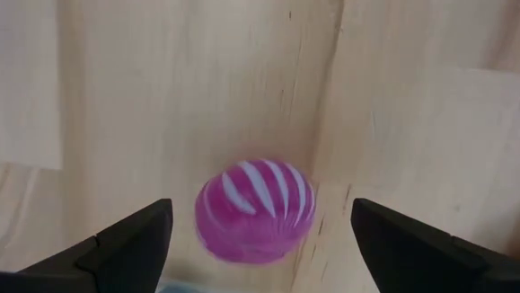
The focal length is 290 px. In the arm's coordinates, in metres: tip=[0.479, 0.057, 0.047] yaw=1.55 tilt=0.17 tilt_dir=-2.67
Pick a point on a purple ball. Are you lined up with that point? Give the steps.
Purple ball: pixel (256, 199)
Going straight down, the gripper lands at: (266, 206)
Offset right in the image ~ -0.004 m
Offset up in the image ~ 0.002 m
Image right, in the arm's axes = (cos(yaw), sin(yaw)) = (cos(1.55), sin(1.55)) = (0.021, 1.000)
Image up, in the arm's axes = (-sin(yaw), cos(yaw)) = (-1.000, 0.021)
Move = offset right * image right + offset up * image up = -0.004 * (0.021, 1.000) + 0.002 * (-1.000, 0.021) = (-0.002, -0.004) m
Goal = tip + move = (0.479, 0.057) + (-0.002, -0.004) = (0.477, 0.053) m
Distance to move = sqrt((-0.002)**2 + (-0.004)**2) = 0.004 m
Lined up (within 0.02 m)? 0.004 < 0.02, so yes
